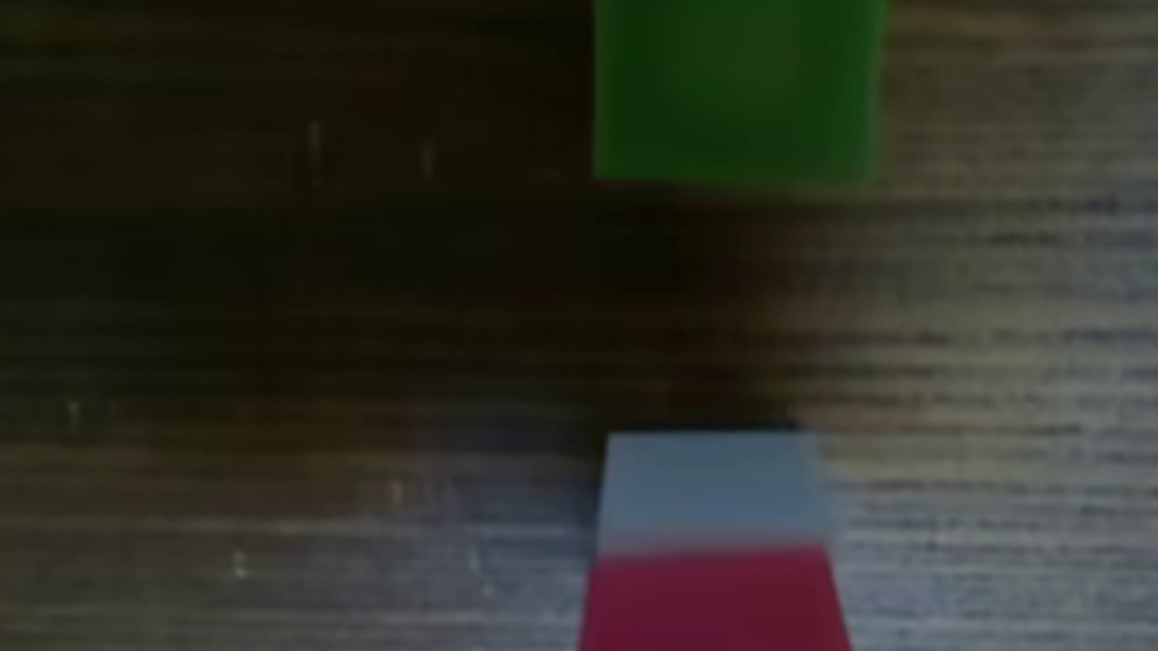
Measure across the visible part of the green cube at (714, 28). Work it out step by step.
Real span ≈ 2.5 cm
Edges: (595, 25), (882, 34)
Span in pixels = √((882 − 595)² + (34 − 25)²) = 287 px
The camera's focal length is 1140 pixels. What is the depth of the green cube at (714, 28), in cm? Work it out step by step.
Distance = focal length × real span ÷ span in pixels = 1140 × 2.5 ÷ 287 = 9.9 cm
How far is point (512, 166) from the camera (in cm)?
13.0
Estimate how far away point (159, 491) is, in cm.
14.7
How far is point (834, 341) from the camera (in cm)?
13.9
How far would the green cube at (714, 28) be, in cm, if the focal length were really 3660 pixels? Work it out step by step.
Distance = focal length × real span ÷ span in pixels = 3660 × 2.5 ÷ 287 = 31.9 cm
